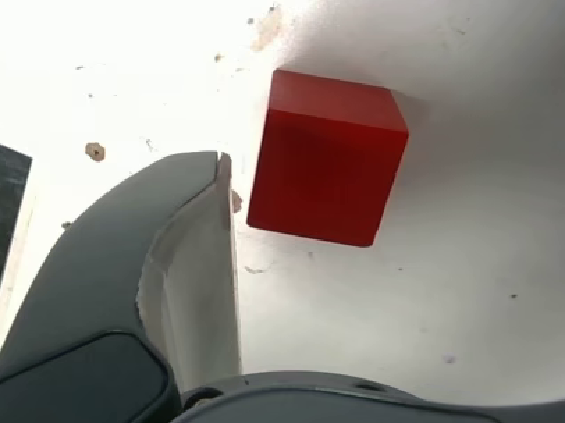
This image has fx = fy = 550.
more distant of pixel (359, 344) / pixel (518, 6): pixel (359, 344)
camera-to-red cube seen at (326, 157) distance: 158 mm
pixel (440, 109) camera distance: 191 mm
pixel (361, 137) depth: 155 mm
pixel (0, 259) distance from lens: 229 mm
